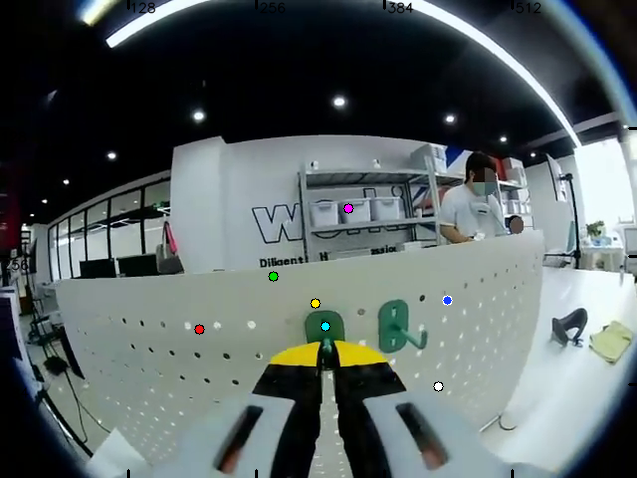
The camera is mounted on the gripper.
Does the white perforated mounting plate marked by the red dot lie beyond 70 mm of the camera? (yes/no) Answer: yes
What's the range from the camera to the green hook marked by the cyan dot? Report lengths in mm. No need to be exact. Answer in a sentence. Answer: Its depth is about 127 mm.
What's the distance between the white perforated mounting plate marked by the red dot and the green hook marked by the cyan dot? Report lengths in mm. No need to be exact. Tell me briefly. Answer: Close to 91 mm.
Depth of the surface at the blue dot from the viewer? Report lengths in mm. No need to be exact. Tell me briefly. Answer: Looks like 153 mm.
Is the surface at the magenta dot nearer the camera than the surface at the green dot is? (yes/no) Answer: no
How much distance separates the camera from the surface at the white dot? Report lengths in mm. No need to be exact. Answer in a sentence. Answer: I'd say 155 mm.
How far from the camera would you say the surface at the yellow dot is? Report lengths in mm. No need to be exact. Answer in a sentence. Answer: The depth is 136 mm.
